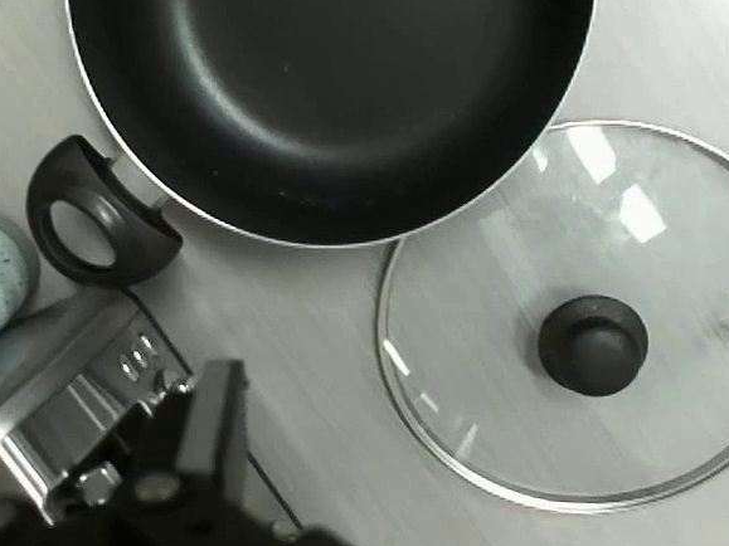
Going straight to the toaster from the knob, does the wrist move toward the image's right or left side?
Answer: left
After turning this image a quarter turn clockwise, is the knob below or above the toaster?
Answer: below
